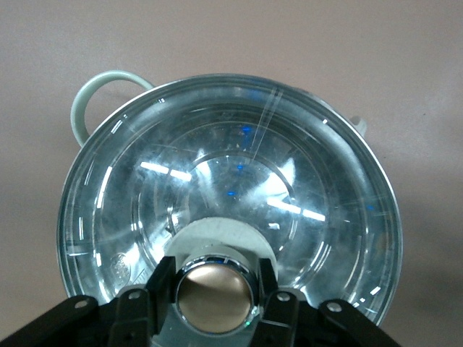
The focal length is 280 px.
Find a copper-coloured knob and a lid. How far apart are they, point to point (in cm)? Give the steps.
Copper-coloured knob: at (214, 295), depth ≈ 13.3 cm
Lid: at (232, 166), depth ≈ 21.1 cm
Offset across the image ≈ 6.5 cm
Depth offset = 21.1 - 13.3 = 7.8 cm
Distance = √(offset across the image² + depth offset²) = √(6.5² + 7.8²) = 10.2 cm
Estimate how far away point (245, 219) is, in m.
0.218
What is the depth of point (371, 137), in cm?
30.6
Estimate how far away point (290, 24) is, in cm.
29.8
